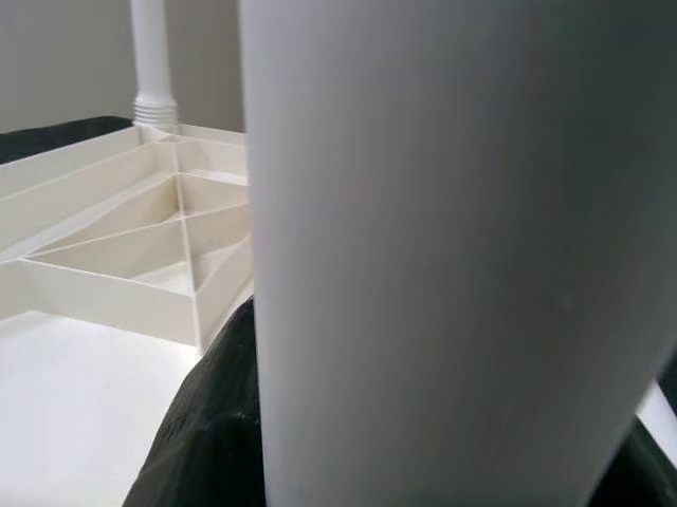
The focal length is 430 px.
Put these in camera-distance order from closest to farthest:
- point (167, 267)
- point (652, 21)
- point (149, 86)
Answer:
point (652, 21)
point (167, 267)
point (149, 86)

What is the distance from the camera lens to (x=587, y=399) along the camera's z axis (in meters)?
0.060

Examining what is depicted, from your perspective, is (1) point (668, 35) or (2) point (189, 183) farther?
(2) point (189, 183)

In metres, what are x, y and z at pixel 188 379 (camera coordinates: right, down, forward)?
(-0.025, 0.023, 0.072)

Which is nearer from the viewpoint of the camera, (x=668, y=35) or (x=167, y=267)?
(x=668, y=35)

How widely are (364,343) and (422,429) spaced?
16mm

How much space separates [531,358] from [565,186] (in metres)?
0.023

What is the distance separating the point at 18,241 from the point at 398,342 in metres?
0.302

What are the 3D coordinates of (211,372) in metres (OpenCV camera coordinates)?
(-0.020, 0.020, 0.067)

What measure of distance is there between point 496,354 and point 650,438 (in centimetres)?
3.7

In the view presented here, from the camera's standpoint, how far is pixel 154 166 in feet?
1.345

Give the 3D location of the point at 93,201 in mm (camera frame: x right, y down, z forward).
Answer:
(-189, -36, 328)

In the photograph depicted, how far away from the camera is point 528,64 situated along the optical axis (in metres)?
0.043

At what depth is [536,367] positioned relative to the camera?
0.056 metres

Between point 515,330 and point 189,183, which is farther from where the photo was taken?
point 189,183

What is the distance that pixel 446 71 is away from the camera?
0.147 ft

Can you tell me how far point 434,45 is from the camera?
0.146 ft

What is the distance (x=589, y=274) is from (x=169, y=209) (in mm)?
349

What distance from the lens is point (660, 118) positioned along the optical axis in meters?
0.045

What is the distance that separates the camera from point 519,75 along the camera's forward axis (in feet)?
0.142

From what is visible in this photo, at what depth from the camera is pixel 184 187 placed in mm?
363

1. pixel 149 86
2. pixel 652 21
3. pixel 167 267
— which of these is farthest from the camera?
pixel 149 86

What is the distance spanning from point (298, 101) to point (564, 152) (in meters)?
0.032
